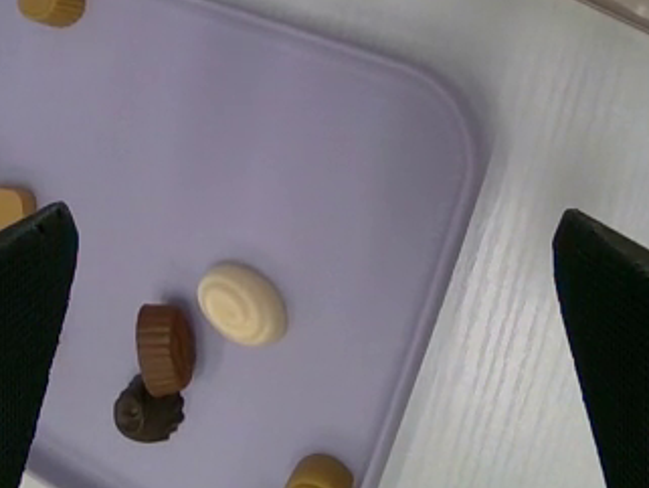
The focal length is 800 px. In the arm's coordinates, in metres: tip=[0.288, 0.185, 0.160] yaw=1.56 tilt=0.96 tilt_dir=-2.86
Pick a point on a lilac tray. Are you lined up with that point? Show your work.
Lilac tray: pixel (205, 132)
Going straight down, the gripper lands at: (471, 191)
Gap right in the picture ≈ -0.107 m
Gap up in the picture ≈ 0.021 m
Picture right, in the arm's axes = (cos(yaw), sin(yaw)) = (cos(1.56), sin(1.56)) = (0.011, 1.000)
Picture up, in the arm's axes = (-sin(yaw), cos(yaw)) = (-1.000, 0.011)
Move = gap right · picture right + gap up · picture up = -0.107 · (0.011, 1.000) + 0.021 · (-1.000, 0.011) = (-0.022, -0.107) m
Goal = tip + move = (0.288, 0.185) + (-0.022, -0.107) = (0.266, 0.078) m
Distance to move = √((-0.022)² + (-0.107)²) = 0.109 m
Lined up (within 0.02 m)? 0.109 ≥ 0.02, so no
